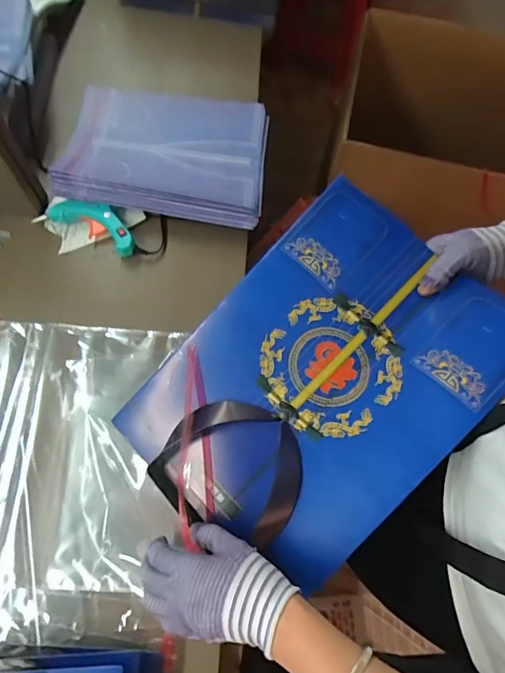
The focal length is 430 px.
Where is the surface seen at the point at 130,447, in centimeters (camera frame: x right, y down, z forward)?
(-14.2, 12.8, 50.1)

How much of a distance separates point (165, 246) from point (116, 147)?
18.7 cm

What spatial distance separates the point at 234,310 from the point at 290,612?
295mm

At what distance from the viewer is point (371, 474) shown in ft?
1.435

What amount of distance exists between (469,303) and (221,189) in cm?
38.0

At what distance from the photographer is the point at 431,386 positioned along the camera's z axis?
433 mm

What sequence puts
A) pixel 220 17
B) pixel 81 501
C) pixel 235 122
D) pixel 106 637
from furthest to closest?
pixel 220 17 > pixel 235 122 > pixel 81 501 > pixel 106 637

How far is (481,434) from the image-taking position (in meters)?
0.407

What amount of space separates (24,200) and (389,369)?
1.731 feet

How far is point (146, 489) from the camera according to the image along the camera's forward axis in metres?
0.481

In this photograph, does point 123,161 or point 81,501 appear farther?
point 123,161

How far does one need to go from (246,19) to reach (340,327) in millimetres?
767

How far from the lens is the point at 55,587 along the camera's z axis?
0.463 metres

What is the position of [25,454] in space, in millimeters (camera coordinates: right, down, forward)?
(-271, 141, 518)

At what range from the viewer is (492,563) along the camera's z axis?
33.7 centimetres

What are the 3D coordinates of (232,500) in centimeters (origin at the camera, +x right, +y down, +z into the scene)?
(-2.2, 17.7, 46.6)

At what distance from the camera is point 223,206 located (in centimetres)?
62.1

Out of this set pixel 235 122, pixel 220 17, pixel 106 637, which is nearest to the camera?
pixel 106 637

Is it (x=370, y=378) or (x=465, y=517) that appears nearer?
(x=465, y=517)

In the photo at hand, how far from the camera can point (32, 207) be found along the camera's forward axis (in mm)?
608

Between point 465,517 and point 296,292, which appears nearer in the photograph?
point 465,517

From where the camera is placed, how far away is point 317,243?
481mm

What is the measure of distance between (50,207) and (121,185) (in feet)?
0.364
